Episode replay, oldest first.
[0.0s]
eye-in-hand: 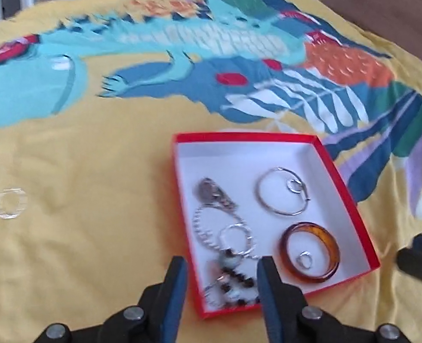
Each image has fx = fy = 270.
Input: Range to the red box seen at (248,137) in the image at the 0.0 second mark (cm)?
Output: 33.8
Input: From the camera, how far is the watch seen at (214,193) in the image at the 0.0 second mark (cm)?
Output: 30.4
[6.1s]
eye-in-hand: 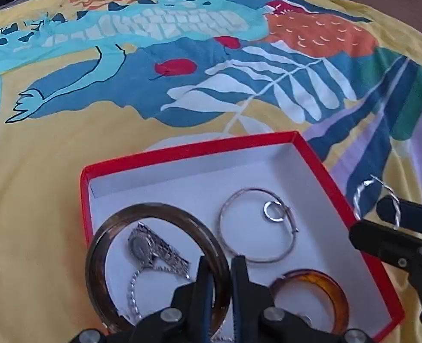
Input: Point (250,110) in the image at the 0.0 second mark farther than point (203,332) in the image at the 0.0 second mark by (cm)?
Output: 21.4
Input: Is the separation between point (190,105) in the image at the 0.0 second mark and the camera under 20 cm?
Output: nope
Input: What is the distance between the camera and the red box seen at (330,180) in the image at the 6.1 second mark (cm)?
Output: 22.3
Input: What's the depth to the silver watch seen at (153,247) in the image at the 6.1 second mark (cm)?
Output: 19.4
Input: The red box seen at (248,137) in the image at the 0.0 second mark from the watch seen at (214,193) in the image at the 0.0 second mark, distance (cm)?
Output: 8.9
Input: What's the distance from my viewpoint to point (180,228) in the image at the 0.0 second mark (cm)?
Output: 27.1
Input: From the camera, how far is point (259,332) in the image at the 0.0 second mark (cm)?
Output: 21.0
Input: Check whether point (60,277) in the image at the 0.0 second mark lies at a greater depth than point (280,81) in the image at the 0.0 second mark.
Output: nope
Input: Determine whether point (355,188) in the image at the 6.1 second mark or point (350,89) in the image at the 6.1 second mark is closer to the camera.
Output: point (355,188) in the image at the 6.1 second mark
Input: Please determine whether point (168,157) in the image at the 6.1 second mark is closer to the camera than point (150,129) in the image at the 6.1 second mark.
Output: yep
